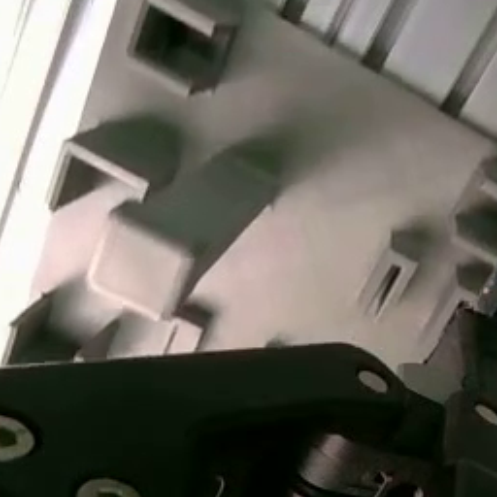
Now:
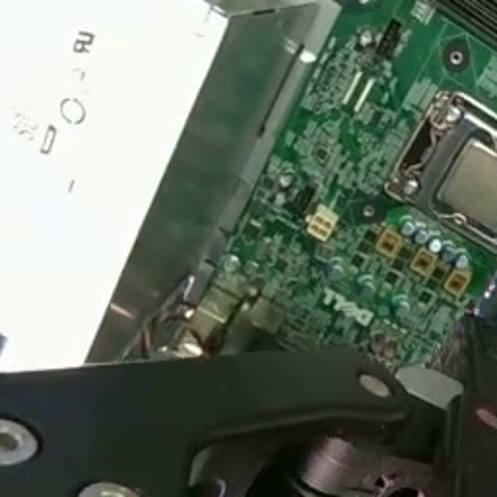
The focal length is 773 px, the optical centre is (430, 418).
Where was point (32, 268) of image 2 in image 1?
out of view
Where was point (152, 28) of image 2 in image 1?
out of view
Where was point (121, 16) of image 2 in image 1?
out of view
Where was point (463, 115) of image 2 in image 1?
out of view
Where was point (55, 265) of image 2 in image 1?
out of view
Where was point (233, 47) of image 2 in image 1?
out of view
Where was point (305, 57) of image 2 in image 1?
out of view
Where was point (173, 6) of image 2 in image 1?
out of view
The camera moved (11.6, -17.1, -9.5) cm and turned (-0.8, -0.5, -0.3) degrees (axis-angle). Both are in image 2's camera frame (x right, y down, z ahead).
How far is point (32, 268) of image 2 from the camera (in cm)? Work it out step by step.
Same point in image 1: out of view, so can't triangulate
Estimated depth ≈ 21.9 cm
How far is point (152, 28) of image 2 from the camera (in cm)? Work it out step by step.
Same point in image 1: out of view, so can't triangulate
Estimated depth ≈ 18.8 cm
